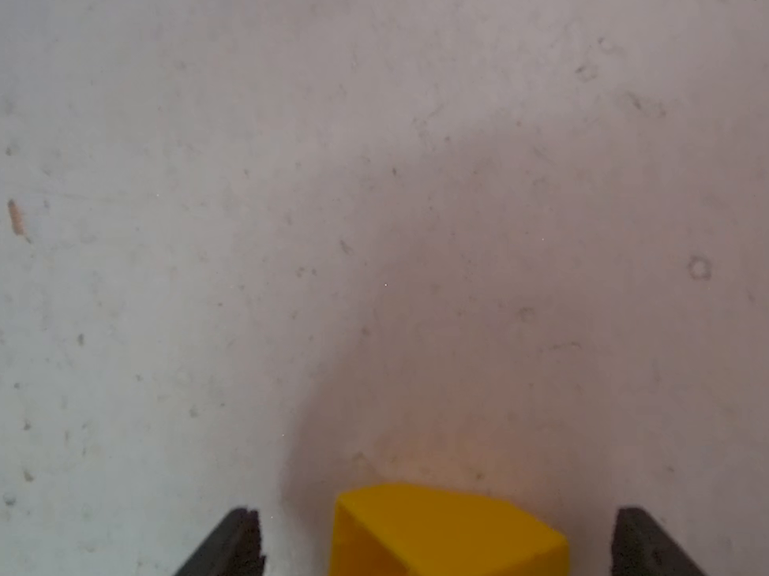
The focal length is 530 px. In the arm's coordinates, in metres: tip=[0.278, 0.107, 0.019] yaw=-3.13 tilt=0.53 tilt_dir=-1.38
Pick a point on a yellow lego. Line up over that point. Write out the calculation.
Yellow lego: at (446, 570)
Where the gripper would land: (422, 539)
Offset right in the picture ≈ 0.005 m
Offset up in the picture ≈ 0.002 m
Picture right, in the arm's axes = (cos(yaw), sin(yaw)) = (cos(-3.13), sin(-3.13)) = (-1.000, -0.012)
Picture up, in the arm's axes = (-sin(yaw), cos(yaw)) = (0.012, -1.000)
Move = offset right × picture right + offset up × picture up = 0.005 × (-1.000, -0.012) + 0.002 × (0.012, -1.000) = (-0.005, -0.002) m
Target = tip + move = (0.278, 0.107) + (-0.005, -0.002) = (0.273, 0.105) m
Length of the move = √((-0.005)² + (-0.002)²) = 0.005 m
Lined up before the move (within 0.02 m)? 0.005 < 0.02, so yes
